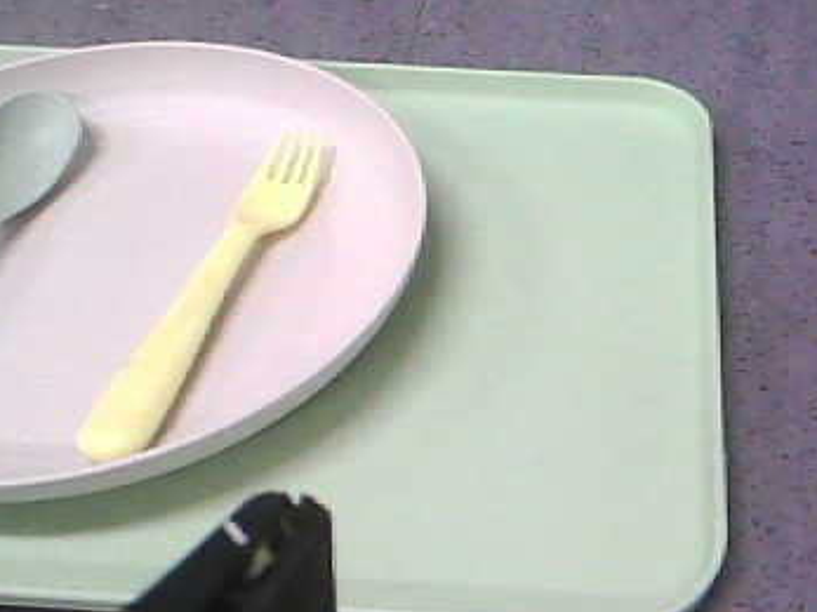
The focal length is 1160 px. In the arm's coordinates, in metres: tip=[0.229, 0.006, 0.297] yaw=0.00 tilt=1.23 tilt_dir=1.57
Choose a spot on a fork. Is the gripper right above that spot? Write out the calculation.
Fork: at (128, 413)
Going straight down, the gripper lands: below the image
Error right in the image ≈ -0.149 m
Error up in the image ≈ 0.180 m
Image right, in the arm's axes = (cos(yaw), sin(yaw)) = (cos(0.00), sin(0.00)) = (1.000, 0.000)
Image up, in the arm's axes = (-sin(yaw), cos(yaw)) = (0.000, 1.000)
Move = error right × image right + error up × image up = -0.149 × (1.000, 0.000) + 0.180 × (0.000, 1.000) = (-0.149, 0.180) m
Goal = tip + move = (0.229, 0.006) + (-0.149, 0.180) = (0.080, 0.186) m
Distance to move = √((-0.149)² + 0.180²) = 0.234 m
Lined up (within 0.02 m)? 0.234 ≥ 0.02, so no
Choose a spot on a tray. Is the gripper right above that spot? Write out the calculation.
Tray: at (512, 460)
Going straight down, the gripper lands: below the image
Error right in the image ≈ -0.028 m
Error up in the image ≈ 0.165 m
Image right, in the arm's axes = (cos(yaw), sin(yaw)) = (cos(0.00), sin(0.00)) = (1.000, 0.000)
Image up, in the arm's axes = (-sin(yaw), cos(yaw)) = (0.000, 1.000)
Move = error right × image right + error up × image up = -0.028 × (1.000, 0.000) + 0.165 × (0.000, 1.000) = (-0.028, 0.165) m
Goal = tip + move = (0.229, 0.006) + (-0.028, 0.165) = (0.201, 0.171) m
Distance to move = √((-0.028)² + 0.165²) = 0.167 m
Lined up (within 0.02 m)? 0.167 ≥ 0.02, so no
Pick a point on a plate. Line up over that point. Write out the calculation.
Plate: at (45, 311)
Going straight down, the gripper lands: below the image
Error right in the image ≈ -0.193 m
Error up in the image ≈ 0.230 m
Image right, in the arm's axes = (cos(yaw), sin(yaw)) = (cos(0.00), sin(0.00)) = (1.000, 0.000)
Image up, in the arm's axes = (-sin(yaw), cos(yaw)) = (0.000, 1.000)
Move = error right × image right + error up × image up = -0.193 × (1.000, 0.000) + 0.230 × (0.000, 1.000) = (-0.193, 0.230) m
Goal = tip + move = (0.229, 0.006) + (-0.193, 0.230) = (0.036, 0.236) m
Distance to move = √((-0.193)² + 0.230²) = 0.300 m
Already lined up (within 0.02 m)? 0.300 ≥ 0.02, so no
